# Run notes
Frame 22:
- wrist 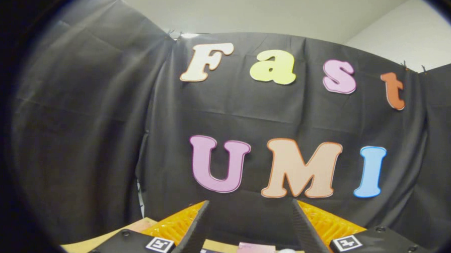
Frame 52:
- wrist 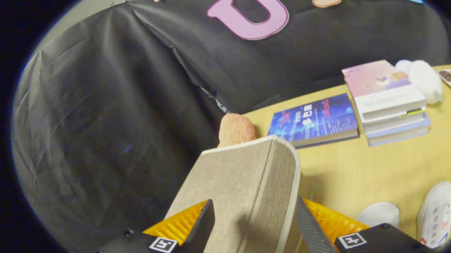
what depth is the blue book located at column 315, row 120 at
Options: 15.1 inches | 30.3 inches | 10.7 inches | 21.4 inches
15.1 inches
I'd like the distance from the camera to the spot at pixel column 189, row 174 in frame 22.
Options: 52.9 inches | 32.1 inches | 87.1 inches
32.1 inches
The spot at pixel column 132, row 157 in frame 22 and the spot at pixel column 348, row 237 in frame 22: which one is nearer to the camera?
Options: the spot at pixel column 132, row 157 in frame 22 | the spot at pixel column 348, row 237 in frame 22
the spot at pixel column 348, row 237 in frame 22
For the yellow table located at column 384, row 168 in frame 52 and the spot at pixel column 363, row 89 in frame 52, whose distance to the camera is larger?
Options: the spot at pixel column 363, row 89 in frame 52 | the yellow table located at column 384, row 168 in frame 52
the spot at pixel column 363, row 89 in frame 52
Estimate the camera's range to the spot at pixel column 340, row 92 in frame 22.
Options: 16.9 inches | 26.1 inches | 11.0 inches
26.1 inches
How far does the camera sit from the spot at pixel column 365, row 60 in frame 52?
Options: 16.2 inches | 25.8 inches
16.2 inches
